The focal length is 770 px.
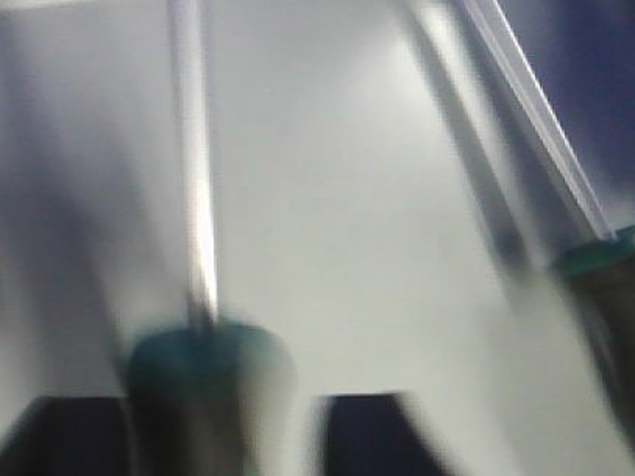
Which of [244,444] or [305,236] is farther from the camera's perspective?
[305,236]

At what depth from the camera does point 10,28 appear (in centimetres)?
17.0

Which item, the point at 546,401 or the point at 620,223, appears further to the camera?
the point at 620,223

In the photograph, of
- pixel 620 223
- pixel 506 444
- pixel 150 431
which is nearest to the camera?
pixel 150 431

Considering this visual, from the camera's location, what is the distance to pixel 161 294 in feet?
0.585

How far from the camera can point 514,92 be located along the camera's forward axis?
0.250m

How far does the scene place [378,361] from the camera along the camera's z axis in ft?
0.671

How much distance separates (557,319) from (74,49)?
0.519 ft

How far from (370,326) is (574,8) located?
14.3cm

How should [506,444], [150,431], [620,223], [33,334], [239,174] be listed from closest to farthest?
[150,431], [33,334], [239,174], [506,444], [620,223]

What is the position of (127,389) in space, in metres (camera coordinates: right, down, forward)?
(-0.029, 0.023, 0.116)

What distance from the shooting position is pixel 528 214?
24.2 cm

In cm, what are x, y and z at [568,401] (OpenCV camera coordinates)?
(7.3, 4.8, 23.7)

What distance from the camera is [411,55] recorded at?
0.231 metres

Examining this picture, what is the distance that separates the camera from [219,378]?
0.115 metres

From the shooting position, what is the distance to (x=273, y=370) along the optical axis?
0.547 ft

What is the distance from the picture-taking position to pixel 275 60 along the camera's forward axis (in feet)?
0.678

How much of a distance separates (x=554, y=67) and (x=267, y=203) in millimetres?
120

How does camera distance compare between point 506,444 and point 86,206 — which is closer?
point 86,206

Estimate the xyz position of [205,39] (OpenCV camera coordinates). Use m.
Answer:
(-0.028, -0.050, 0.193)

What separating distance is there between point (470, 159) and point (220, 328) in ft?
0.427

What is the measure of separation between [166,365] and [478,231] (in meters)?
0.136

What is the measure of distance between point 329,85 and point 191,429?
126mm
